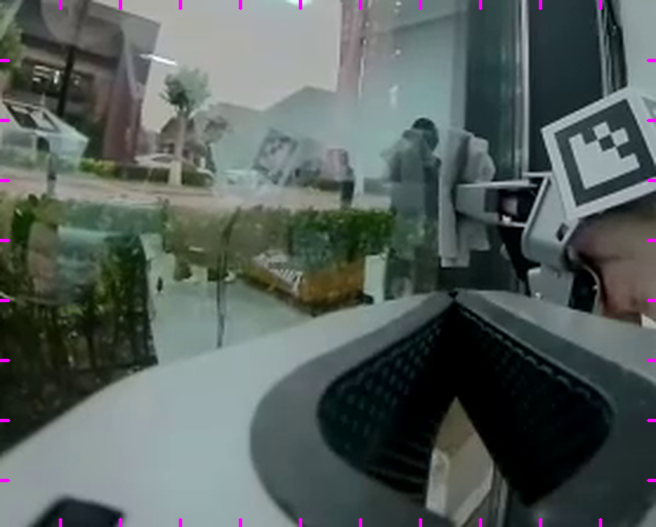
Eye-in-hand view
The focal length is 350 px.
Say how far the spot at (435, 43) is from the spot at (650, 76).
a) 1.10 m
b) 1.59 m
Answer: a) 1.10 m
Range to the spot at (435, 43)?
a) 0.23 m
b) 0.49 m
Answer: b) 0.49 m
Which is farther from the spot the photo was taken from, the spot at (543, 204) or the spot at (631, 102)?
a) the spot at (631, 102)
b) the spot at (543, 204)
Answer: b) the spot at (543, 204)
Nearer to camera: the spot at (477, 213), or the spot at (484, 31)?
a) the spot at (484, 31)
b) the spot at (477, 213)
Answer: b) the spot at (477, 213)
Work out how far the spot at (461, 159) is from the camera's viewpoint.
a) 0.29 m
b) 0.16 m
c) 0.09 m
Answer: a) 0.29 m
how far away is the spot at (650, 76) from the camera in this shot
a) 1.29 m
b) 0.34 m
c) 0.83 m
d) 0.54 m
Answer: c) 0.83 m
